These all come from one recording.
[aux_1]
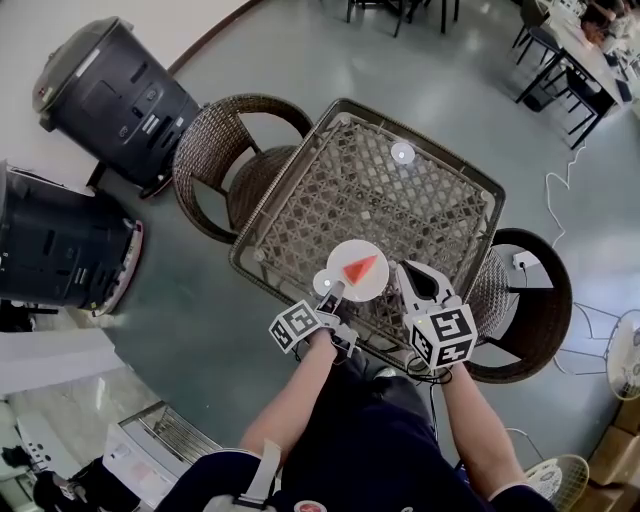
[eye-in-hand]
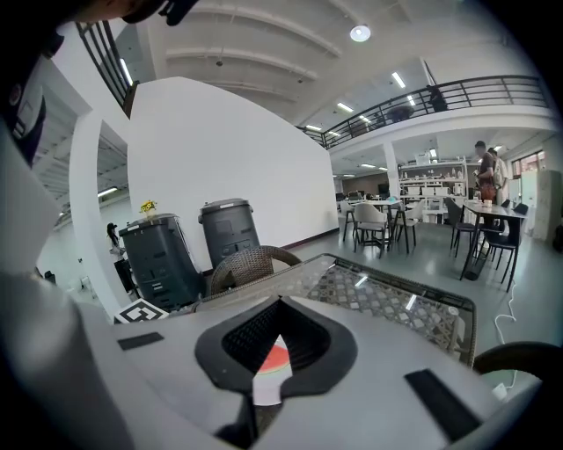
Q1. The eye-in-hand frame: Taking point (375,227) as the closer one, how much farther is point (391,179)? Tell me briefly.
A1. by 120 centimetres

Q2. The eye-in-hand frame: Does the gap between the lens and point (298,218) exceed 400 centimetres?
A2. No

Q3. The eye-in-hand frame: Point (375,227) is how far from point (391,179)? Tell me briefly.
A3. roughly 239 centimetres

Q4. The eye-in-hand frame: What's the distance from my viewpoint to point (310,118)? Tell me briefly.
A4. Roughly 460 centimetres from the viewpoint.

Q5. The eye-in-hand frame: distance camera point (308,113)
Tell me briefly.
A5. Around 441 centimetres.

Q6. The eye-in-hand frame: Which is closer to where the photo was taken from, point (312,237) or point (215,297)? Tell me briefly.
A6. Point (215,297), by the look of it.

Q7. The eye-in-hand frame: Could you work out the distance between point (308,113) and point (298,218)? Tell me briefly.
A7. 510 centimetres or so.

